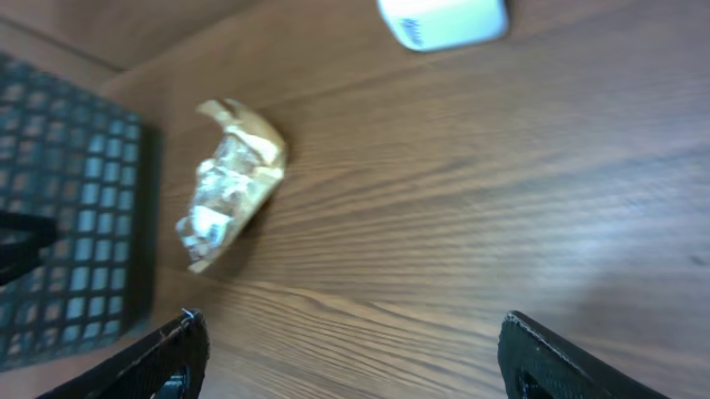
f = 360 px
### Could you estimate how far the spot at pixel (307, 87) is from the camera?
about 16.0 in

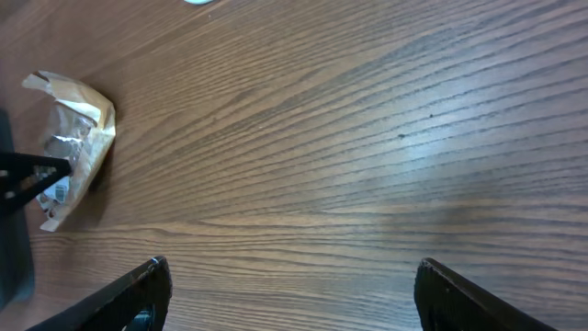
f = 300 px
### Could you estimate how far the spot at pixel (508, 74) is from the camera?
about 7.6 in

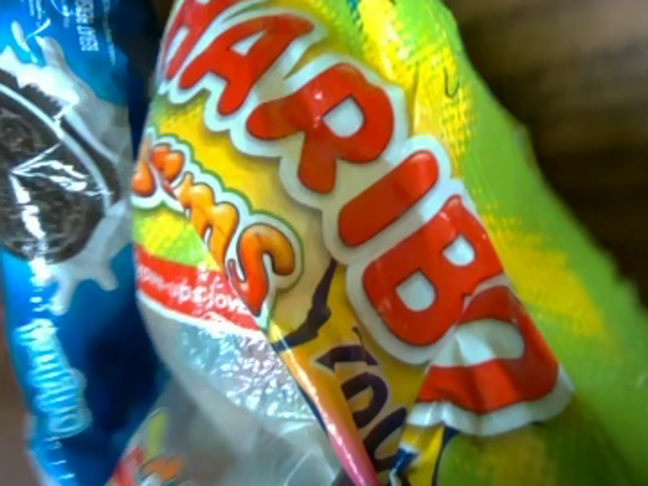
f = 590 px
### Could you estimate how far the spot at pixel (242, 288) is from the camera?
about 3.6 in

